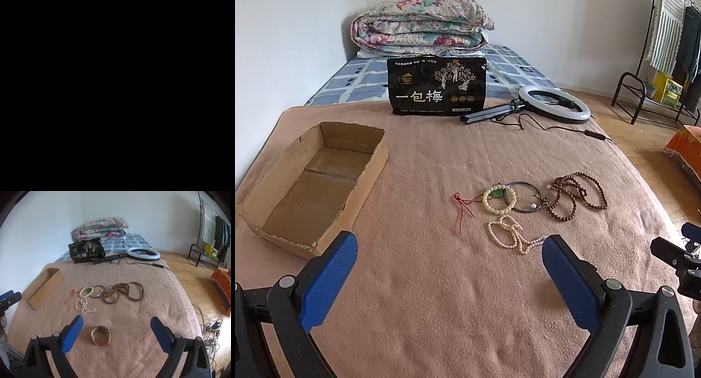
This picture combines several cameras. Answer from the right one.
I need to know which is nearer the camera, the open cardboard box at (313, 189) or the black snack bag at (437, 85).
The open cardboard box
Pixel (520, 6) is how far from the camera? No need to be exact.
About 125 centimeters
At what distance from the camera does pixel (474, 26) appear? No need to be exact.
About 96 centimeters
If I'm looking through this camera, how far away is pixel (344, 63)? No need to be exact.
About 93 centimeters
Need the closer of pixel (391, 252) and pixel (380, 187) to the camera.
Pixel (391, 252)
